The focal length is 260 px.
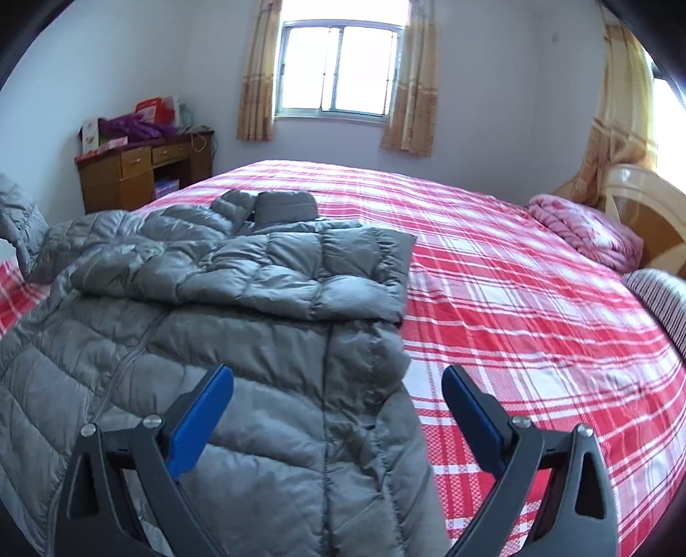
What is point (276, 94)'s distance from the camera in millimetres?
1648

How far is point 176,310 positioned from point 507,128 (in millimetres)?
2386

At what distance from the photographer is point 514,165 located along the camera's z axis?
1.611m

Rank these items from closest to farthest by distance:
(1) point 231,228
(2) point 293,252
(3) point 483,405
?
(3) point 483,405
(2) point 293,252
(1) point 231,228

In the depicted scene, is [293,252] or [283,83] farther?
[283,83]

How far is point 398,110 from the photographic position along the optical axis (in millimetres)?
1556

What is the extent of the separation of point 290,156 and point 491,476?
87.01 inches

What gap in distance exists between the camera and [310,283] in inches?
9.55

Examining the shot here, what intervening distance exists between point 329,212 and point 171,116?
6.921ft

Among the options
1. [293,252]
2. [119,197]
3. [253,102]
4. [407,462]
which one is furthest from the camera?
[253,102]

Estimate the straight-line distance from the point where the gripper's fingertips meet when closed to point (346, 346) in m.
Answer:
0.057

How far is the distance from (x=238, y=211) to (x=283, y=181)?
422mm

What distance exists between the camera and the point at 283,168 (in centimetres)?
100.3

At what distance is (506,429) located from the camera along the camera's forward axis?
6.2cm

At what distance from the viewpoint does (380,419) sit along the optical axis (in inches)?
6.04

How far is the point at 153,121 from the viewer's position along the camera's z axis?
1.347 m

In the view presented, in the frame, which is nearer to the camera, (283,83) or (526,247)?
(526,247)

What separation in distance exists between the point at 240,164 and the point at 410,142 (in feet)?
4.600

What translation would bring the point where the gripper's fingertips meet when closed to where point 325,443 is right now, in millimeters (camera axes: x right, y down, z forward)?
(-7, 58, 16)

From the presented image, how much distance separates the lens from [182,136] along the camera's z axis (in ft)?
4.735

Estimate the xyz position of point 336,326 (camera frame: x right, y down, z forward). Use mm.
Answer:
(1, 27, 204)

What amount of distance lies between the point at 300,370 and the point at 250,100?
219.7 cm

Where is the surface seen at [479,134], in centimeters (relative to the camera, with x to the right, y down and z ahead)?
(113.8, -123.2, 156.0)

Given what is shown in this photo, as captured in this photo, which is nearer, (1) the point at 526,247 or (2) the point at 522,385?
(2) the point at 522,385

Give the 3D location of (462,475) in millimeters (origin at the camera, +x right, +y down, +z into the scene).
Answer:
(83, 119, 125)

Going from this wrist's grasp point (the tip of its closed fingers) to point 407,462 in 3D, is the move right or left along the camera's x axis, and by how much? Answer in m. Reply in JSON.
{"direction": "right", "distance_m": 0.042}

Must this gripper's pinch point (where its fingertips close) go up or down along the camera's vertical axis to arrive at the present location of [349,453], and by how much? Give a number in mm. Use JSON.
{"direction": "down", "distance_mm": 63}
